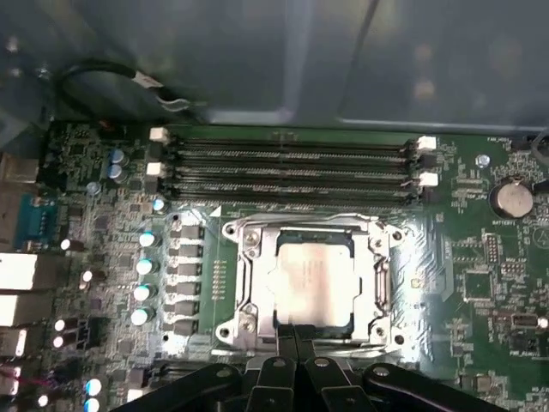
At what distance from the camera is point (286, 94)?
0.571 feet

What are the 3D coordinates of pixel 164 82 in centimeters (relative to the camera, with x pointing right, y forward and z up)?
(-5.4, 17.0, 6.4)

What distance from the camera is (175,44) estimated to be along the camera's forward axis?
140 mm

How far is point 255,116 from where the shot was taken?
20.0 centimetres

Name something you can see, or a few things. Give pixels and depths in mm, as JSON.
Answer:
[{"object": "cpu cover", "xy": [244, 284], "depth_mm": 184}]

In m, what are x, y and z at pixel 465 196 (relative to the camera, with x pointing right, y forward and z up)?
(0.112, 0.196, 0.008)

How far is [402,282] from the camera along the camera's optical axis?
18.8 centimetres

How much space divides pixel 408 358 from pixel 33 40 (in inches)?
9.00

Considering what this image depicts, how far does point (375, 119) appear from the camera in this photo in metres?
0.19

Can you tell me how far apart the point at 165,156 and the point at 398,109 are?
0.422 feet

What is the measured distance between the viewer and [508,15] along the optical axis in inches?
4.46

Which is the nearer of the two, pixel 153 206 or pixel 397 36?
pixel 397 36

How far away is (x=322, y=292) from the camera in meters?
0.18

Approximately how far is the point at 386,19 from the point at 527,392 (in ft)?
0.65

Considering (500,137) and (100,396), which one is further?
(500,137)

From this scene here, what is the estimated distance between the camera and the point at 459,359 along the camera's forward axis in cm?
18.1

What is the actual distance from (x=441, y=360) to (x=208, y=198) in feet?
0.51
